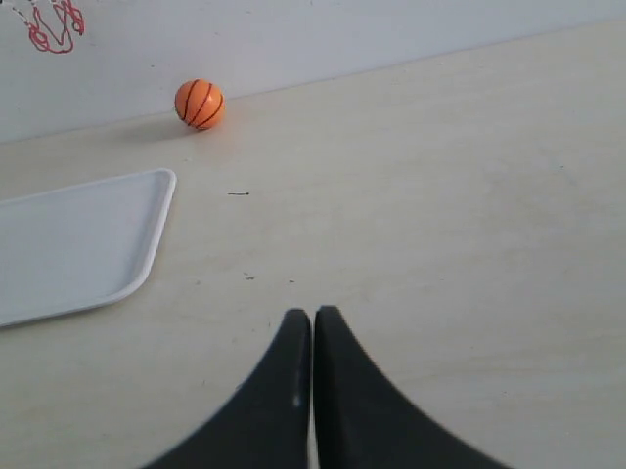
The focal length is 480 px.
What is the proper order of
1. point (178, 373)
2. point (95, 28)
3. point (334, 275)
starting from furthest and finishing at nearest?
point (95, 28)
point (334, 275)
point (178, 373)

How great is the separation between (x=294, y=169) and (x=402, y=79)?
222 millimetres

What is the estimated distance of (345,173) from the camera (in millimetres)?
463

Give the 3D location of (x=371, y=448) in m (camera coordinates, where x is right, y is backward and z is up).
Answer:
(0.008, -0.062, -0.030)

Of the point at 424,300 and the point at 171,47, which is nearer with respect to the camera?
the point at 424,300

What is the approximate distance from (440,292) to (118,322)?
0.234m

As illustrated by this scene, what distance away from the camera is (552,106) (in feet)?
1.590

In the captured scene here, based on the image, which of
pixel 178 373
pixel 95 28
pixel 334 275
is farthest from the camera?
pixel 95 28

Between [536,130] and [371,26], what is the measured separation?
0.906 feet

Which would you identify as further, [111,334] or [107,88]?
[107,88]

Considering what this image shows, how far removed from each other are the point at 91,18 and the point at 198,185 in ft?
0.952

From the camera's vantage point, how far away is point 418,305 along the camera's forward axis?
12.52 inches

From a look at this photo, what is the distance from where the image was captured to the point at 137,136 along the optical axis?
2.113 ft

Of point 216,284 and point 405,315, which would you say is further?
point 216,284

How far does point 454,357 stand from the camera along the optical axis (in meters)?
0.284

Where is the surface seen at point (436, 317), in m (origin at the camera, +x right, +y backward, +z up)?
(0.080, -0.308, -0.065)

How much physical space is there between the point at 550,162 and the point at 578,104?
0.364 ft

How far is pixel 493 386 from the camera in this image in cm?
26.6

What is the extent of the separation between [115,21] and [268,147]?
0.893 feet

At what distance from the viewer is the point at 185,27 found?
623mm

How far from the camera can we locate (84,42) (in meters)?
0.632

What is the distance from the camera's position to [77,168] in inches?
23.46

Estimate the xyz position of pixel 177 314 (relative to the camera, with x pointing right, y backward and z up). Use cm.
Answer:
(-9.8, -35.5, -7.3)
